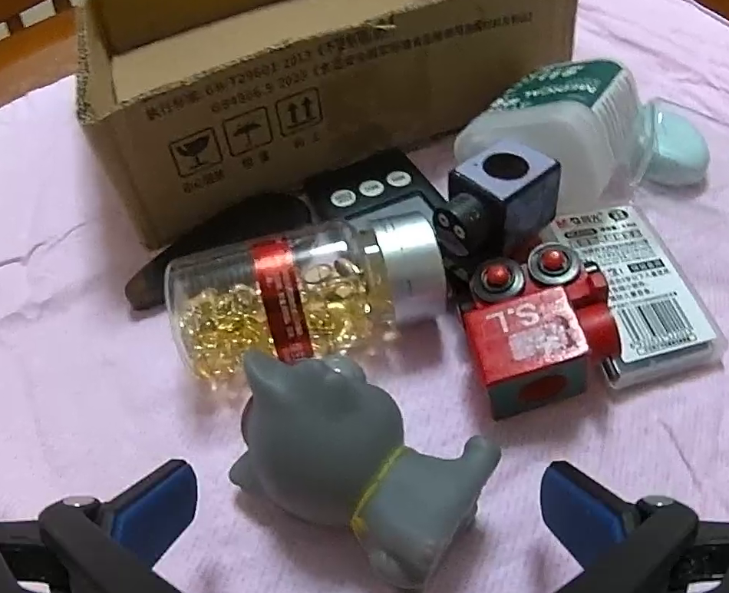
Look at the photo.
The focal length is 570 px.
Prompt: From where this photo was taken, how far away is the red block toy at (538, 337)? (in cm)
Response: 17.3 centimeters

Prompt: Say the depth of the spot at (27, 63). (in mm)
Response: 455 millimeters

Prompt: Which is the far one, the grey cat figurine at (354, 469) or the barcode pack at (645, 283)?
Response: the barcode pack

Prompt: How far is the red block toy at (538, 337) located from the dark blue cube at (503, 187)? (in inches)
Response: 2.1 inches

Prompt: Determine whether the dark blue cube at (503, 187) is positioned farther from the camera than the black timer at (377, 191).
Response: no

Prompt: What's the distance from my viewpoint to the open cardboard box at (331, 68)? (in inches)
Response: 9.1 inches

